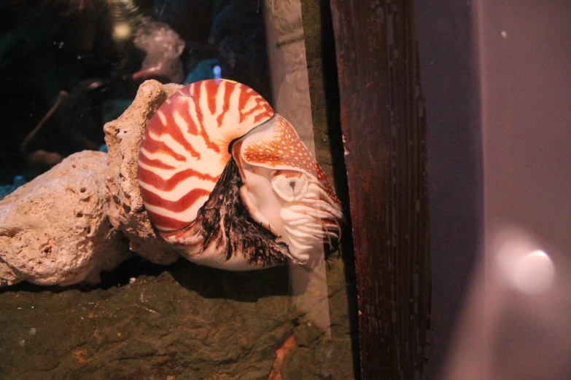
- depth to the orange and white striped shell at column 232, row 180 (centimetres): 41.7
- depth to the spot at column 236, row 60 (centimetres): 47.5
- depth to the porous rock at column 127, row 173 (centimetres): 41.4
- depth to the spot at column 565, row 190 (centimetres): 31.4
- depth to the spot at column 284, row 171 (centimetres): 40.4
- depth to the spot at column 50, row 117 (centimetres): 49.4
